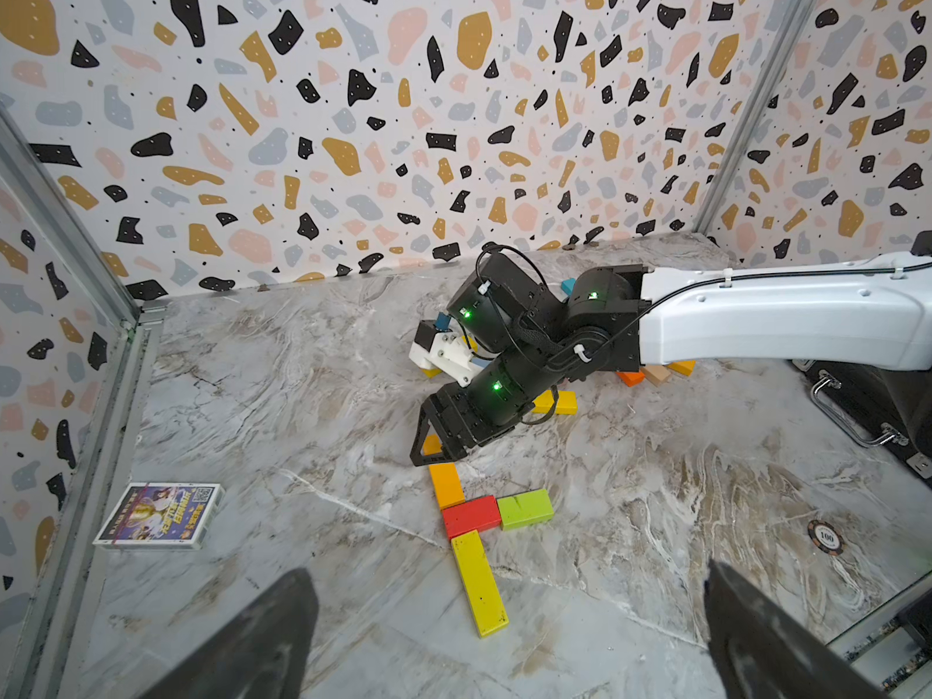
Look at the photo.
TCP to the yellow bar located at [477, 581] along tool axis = 19.4 centimetres.
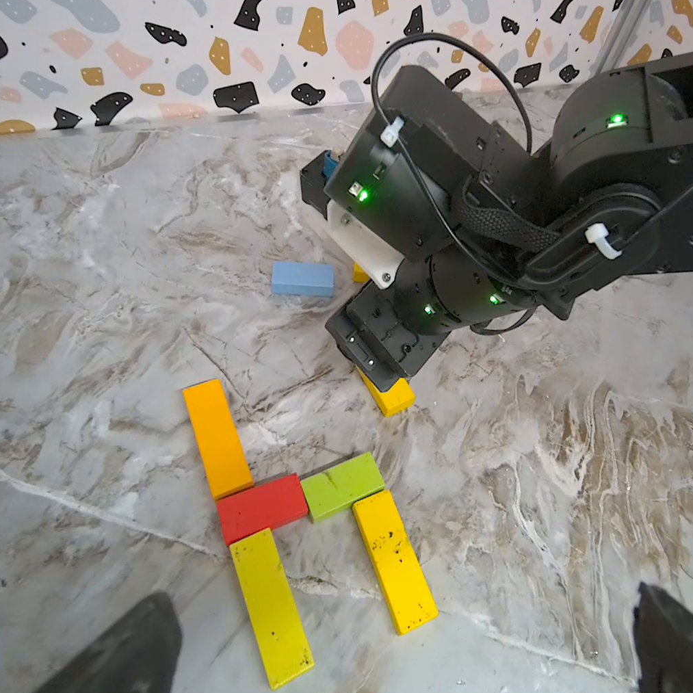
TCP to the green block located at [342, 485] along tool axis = 21.1 centimetres.
